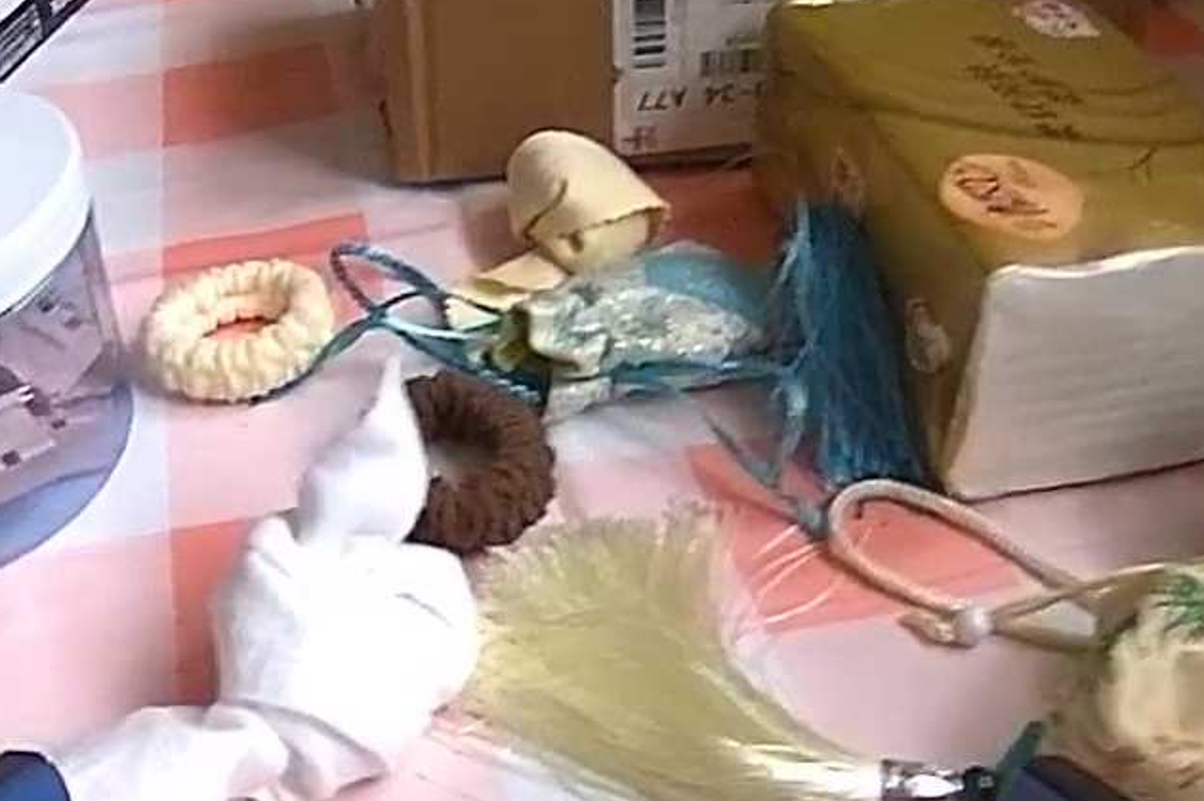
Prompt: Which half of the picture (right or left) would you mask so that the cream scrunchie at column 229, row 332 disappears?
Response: left

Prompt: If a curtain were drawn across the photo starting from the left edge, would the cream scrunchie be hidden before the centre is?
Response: yes

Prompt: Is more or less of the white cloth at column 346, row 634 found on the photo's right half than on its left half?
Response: less

